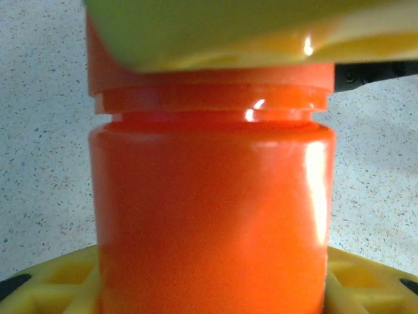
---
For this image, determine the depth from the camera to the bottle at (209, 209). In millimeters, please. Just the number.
46
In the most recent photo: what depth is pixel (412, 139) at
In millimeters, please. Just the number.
338
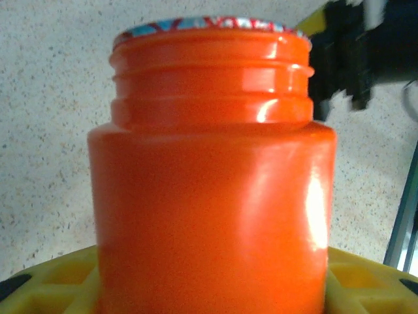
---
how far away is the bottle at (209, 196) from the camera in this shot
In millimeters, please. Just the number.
46
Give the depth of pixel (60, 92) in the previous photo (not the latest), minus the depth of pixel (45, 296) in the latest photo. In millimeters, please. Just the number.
229
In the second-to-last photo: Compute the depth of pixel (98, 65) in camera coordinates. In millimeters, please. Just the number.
52
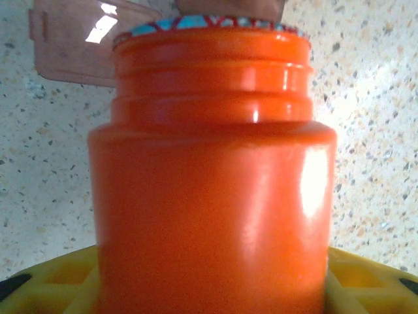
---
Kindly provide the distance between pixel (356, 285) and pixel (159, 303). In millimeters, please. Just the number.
52
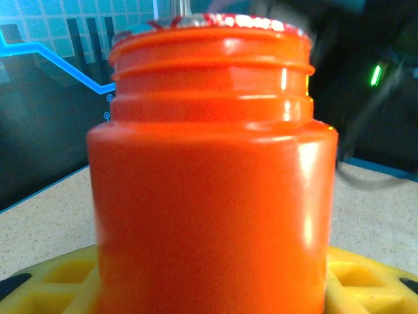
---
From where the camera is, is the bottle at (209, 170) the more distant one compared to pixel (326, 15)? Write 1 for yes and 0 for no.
0
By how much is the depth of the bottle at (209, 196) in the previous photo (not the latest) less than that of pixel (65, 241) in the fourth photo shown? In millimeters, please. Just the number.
352
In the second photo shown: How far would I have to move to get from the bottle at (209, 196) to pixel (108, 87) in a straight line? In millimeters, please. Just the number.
256
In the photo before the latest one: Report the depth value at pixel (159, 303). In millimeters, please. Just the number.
50
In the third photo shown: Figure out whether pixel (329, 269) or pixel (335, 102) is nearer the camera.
pixel (329, 269)
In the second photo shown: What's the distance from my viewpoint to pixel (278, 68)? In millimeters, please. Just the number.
51
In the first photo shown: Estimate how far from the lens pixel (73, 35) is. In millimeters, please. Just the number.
318
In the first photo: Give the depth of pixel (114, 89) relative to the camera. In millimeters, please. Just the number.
53
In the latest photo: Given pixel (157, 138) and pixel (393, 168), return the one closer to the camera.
pixel (157, 138)
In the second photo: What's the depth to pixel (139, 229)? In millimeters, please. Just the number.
49
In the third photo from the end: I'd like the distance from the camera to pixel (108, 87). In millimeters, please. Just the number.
266
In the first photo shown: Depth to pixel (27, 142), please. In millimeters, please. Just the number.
257
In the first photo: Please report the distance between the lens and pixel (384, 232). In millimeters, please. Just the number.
279
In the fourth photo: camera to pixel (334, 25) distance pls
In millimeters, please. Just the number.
170
